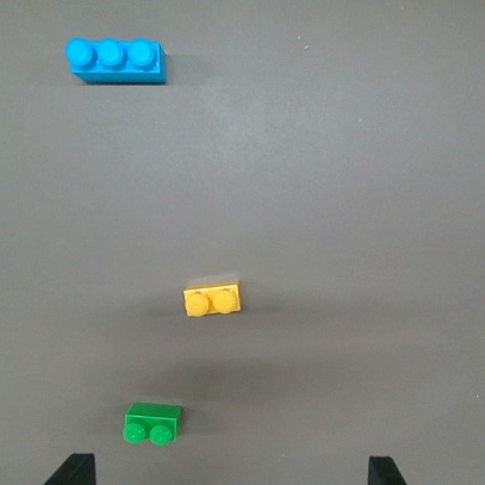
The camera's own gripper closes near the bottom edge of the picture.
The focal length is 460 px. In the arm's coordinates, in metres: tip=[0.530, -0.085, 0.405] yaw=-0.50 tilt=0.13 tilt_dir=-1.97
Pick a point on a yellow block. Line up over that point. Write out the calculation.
Yellow block: pixel (205, 300)
Spot straight below the gripper: (250, 270)
Gap right in the image ~ -0.052 m
Gap up in the image ~ -0.026 m
Image right, in the arm's axes = (cos(yaw), sin(yaw)) = (cos(-0.50), sin(-0.50)) = (0.878, -0.479)
Image up, in the arm's axes = (-sin(yaw), cos(yaw)) = (0.479, 0.878)
Move = gap right * image right + gap up * image up = -0.052 * (0.878, -0.479) + (-0.026) * (0.479, 0.878) = (-0.058, 0.002) m
Target = tip + move = (0.530, -0.085) + (-0.058, 0.002) = (0.472, -0.083) m
Distance to move = sqrt((-0.058)**2 + 0.002**2) = 0.058 m
Already lined up (within 0.02 m)? 0.058 >= 0.02, so no
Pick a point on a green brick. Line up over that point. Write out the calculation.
Green brick: pixel (153, 422)
Spot straight below the gripper: (250, 270)
Gap right in the image ~ -0.122 m
Gap up in the image ~ -0.176 m
Image right, in the arm's axes = (cos(yaw), sin(yaw)) = (cos(-0.50), sin(-0.50)) = (0.878, -0.479)
Image up, in the arm's axes = (-sin(yaw), cos(yaw)) = (0.479, 0.878)
Move = gap right * image right + gap up * image up = -0.122 * (0.878, -0.479) + (-0.176) * (0.479, 0.878) = (-0.191, -0.096) m
Target = tip + move = (0.530, -0.085) + (-0.191, -0.096) = (0.339, -0.181) m
Distance to move = sqrt((-0.191)**2 + (-0.096)**2) = 0.214 m
Already lined up (within 0.02 m)? 0.214 >= 0.02, so no
